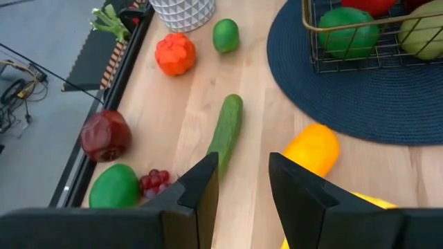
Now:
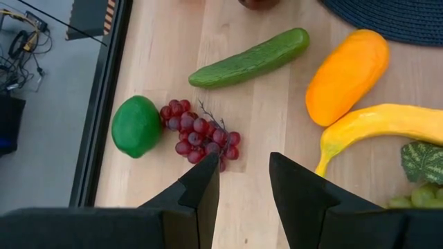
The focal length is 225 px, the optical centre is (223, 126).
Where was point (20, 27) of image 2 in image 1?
[19, 76]
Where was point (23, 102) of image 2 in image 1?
[2, 147]
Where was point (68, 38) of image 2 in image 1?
[64, 90]
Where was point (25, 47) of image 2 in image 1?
[19, 94]
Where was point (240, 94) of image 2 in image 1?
hidden
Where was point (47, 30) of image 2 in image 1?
[45, 81]
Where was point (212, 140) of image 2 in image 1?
hidden
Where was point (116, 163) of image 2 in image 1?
hidden
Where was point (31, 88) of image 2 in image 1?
[14, 133]
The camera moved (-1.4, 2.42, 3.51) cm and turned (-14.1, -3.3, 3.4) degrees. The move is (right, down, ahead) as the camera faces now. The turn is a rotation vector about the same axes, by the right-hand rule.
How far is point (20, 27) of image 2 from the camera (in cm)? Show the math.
Same point in image 1: (19, 76)
Lens distortion: small
Without the rotation = (19, 76) rotated by (14.1, 3.3, -3.4) degrees = (22, 30)
Parallax in y = 30 - 27 = 3 px, too small to triangulate
Estimated depth ≈ 210.6 cm
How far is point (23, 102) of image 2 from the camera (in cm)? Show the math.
Same point in image 1: (2, 147)
Lens distortion: small
Without the rotation = (2, 147) rotated by (14.1, 3.3, -3.4) degrees = (26, 104)
Parallax in x = 26 - 23 = 3 px, too small to triangulate
Estimated depth ≈ 189.8 cm
